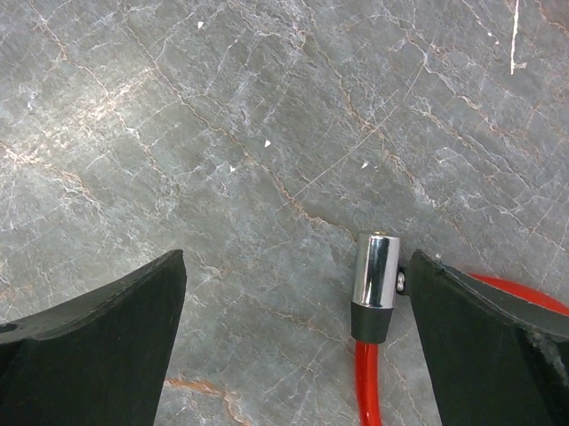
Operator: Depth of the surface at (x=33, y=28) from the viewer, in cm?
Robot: Approx. 19.7 cm.
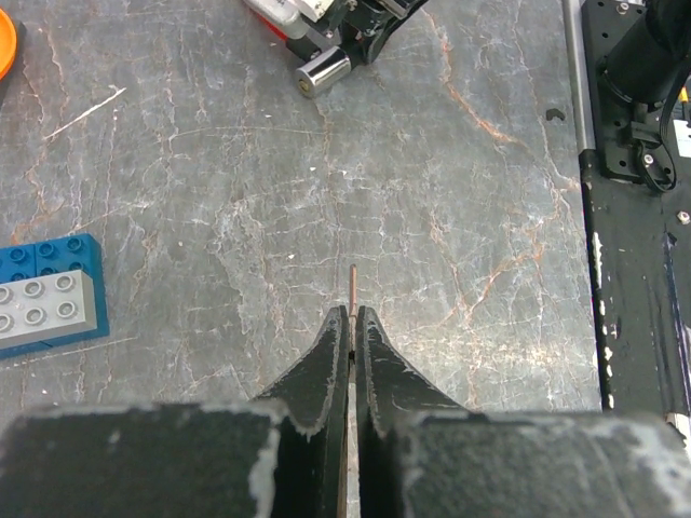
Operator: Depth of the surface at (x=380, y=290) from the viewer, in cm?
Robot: Approx. 32.5 cm.
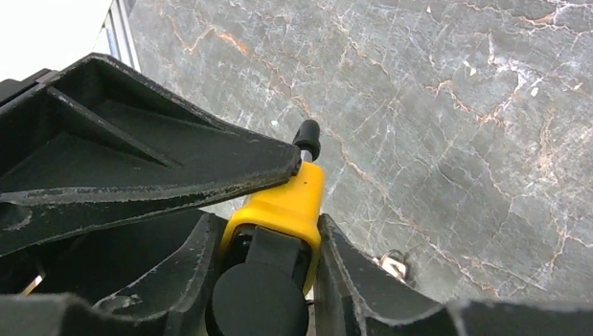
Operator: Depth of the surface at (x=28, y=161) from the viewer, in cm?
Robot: Approx. 12.0 cm.
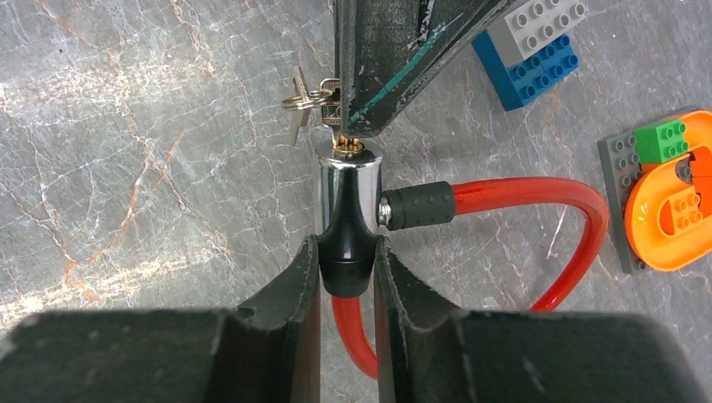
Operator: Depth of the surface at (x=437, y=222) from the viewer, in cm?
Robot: Approx. 13.9 cm.
